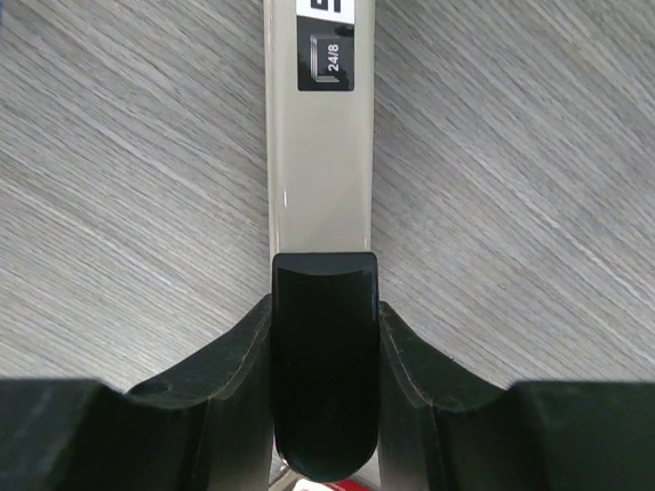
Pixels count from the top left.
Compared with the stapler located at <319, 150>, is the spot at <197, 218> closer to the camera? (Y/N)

N

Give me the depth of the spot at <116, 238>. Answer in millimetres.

Roughly 163 millimetres

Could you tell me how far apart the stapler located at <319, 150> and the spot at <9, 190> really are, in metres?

Roughly 0.117 metres

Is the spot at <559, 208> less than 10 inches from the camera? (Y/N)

Y

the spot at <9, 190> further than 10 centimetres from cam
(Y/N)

Y

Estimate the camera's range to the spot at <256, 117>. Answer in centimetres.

Roughly 14.8 centimetres

